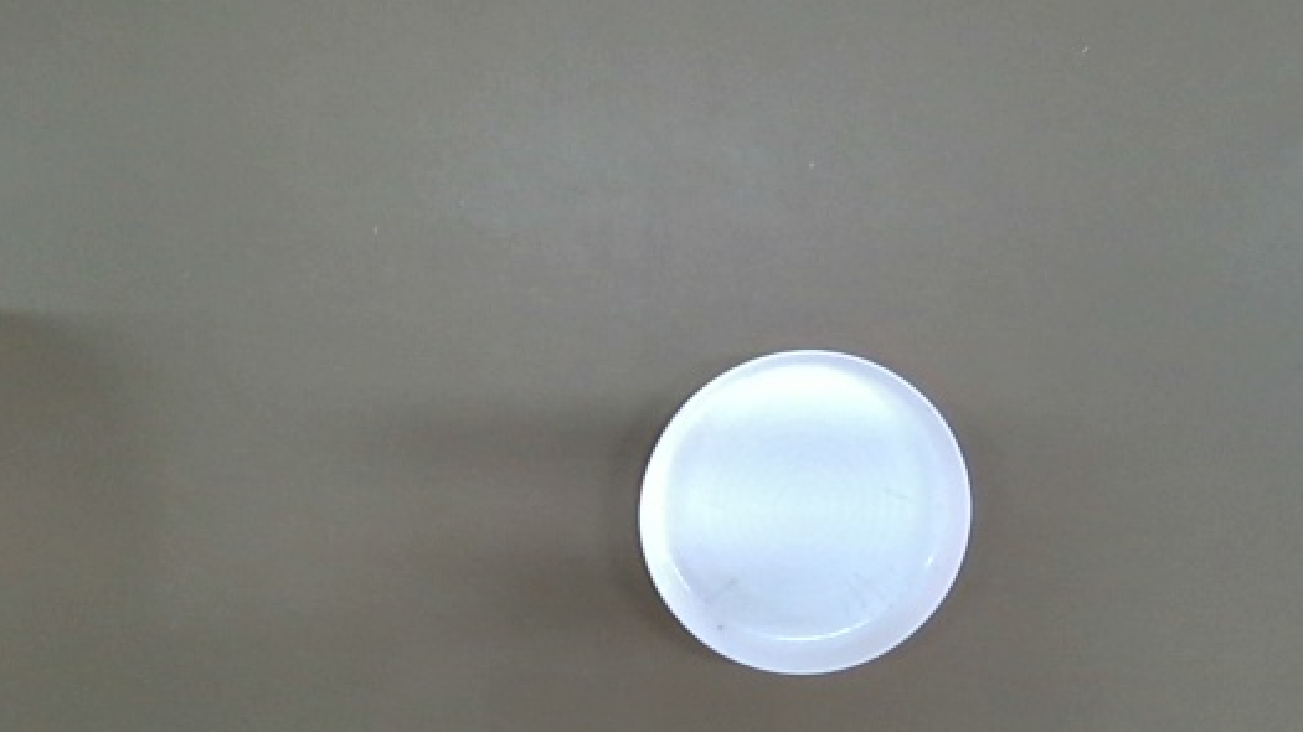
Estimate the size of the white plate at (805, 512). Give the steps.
Actual size ≈ 18.3 cm
Opposite edges: (641, 512), (969, 512)
Size in the image = 969 − 641 = 328 px
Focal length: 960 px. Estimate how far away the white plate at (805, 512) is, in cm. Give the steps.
Distance = focal length × actual size ÷ size in the image = 960 × 18.3 ÷ 328 = 53.6 cm
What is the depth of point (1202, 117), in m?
0.523
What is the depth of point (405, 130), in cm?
51.8
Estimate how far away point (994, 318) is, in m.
0.538
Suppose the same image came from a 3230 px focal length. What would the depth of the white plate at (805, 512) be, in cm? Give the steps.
Distance = focal length × actual size ÷ size in the image = 3230 × 18.3 ÷ 328 = 180.2 cm
